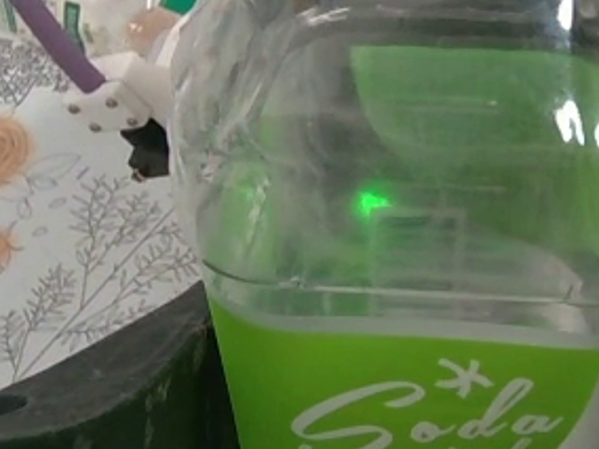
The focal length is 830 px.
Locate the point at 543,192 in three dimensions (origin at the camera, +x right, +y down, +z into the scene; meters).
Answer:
(0.024, -0.003, 0.079)

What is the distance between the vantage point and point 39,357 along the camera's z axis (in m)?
0.383

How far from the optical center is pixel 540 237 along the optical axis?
0.262 ft

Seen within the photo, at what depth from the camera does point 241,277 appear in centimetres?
8.7

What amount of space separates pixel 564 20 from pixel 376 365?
0.131 ft

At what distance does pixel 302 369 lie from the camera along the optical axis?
89 millimetres

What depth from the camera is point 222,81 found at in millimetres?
87

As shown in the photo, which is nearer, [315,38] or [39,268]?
[315,38]

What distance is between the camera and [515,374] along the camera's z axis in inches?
3.32

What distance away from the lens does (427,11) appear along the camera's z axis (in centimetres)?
8.0

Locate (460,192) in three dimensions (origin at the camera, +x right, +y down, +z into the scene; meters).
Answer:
(0.016, -0.003, 0.080)

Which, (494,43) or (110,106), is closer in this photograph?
(494,43)

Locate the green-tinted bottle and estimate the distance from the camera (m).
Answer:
[441,169], 0.080 m

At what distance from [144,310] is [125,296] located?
0.038ft

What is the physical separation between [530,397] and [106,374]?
4.5 cm

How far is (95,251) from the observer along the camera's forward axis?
1.325 feet

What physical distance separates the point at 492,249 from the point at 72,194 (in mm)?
359

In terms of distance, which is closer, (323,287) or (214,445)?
(323,287)
